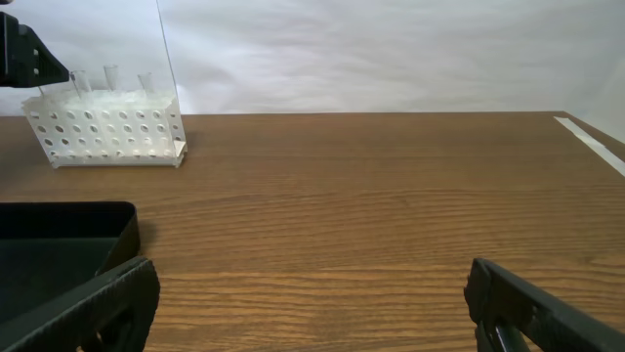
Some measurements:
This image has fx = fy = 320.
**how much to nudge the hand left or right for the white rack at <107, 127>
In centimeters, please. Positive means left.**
+29.0

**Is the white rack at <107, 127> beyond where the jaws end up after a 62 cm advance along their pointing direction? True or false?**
false

